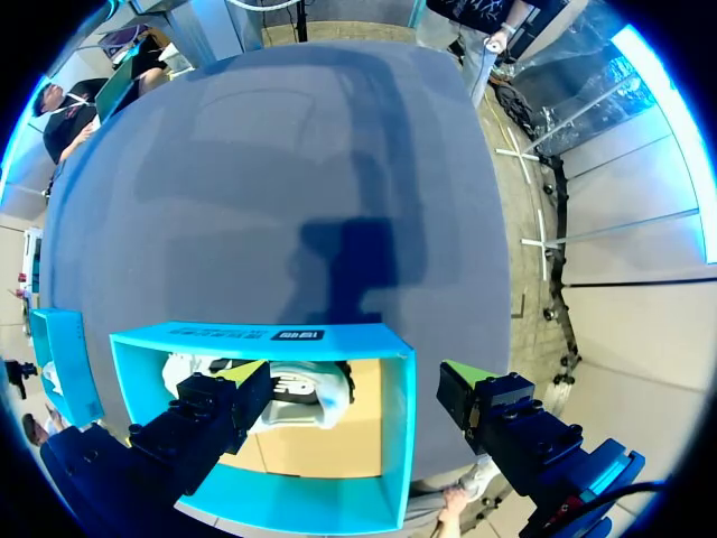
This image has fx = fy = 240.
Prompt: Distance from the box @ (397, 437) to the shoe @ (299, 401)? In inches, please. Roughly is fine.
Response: 5 inches

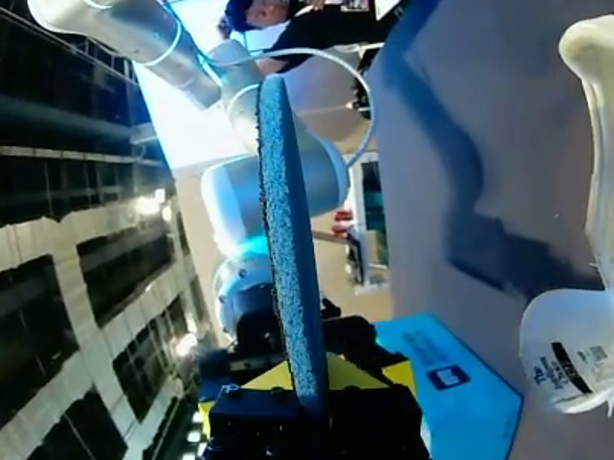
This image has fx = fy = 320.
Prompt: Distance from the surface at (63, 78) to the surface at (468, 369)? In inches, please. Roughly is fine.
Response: 239 inches

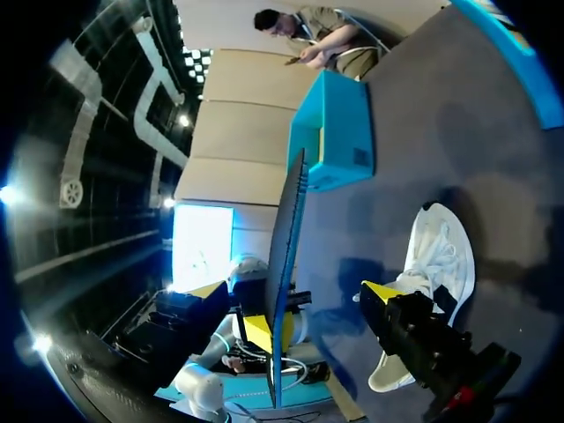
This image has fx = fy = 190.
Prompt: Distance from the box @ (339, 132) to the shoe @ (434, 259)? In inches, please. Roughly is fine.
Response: 13 inches

